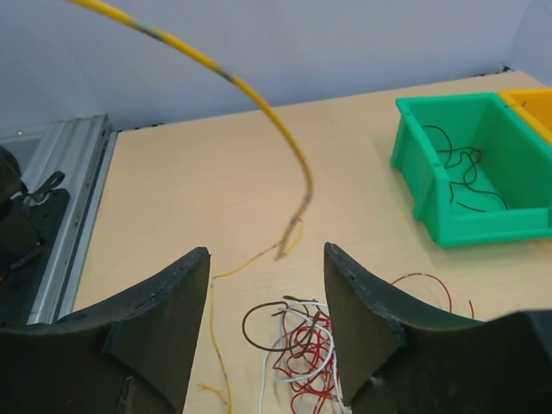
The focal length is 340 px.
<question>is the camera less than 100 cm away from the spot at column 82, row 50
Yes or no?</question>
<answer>Yes</answer>
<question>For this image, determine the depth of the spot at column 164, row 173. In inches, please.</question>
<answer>The spot at column 164, row 173 sits about 18.1 in away.</answer>
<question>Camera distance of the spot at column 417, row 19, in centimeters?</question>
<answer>Its depth is about 55.6 cm.</answer>
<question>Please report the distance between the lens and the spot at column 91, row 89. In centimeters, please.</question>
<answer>About 53.9 cm.</answer>
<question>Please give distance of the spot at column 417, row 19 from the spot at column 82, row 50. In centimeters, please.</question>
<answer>About 52.7 cm, straight-line.</answer>
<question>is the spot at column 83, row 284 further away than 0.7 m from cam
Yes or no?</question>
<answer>No</answer>
